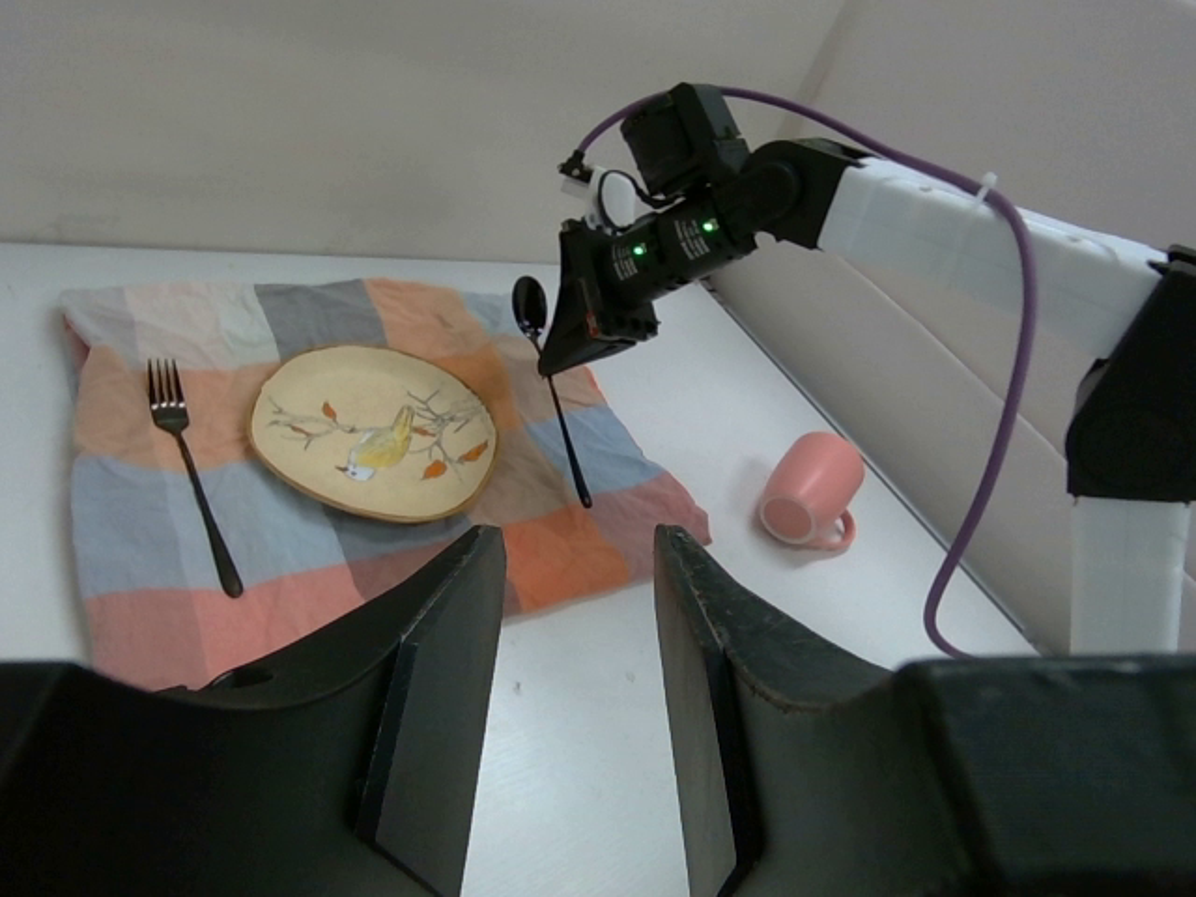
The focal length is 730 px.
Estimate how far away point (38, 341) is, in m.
0.55
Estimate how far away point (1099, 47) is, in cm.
70.2
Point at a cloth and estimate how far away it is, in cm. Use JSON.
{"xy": [563, 563], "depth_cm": 57.9}
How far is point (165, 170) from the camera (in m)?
0.63
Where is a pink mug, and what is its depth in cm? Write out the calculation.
Position in the image: (808, 490)
Endpoints: (801, 549), (821, 433)
Span in pixels = sqrt((821 - 801)**2 + (549 - 433)**2) = 118 px
True span ~ 11.9 cm
Distance from the camera = focal length * true span / span in pixels = 730 * 11.9 / 118 = 73.6 cm
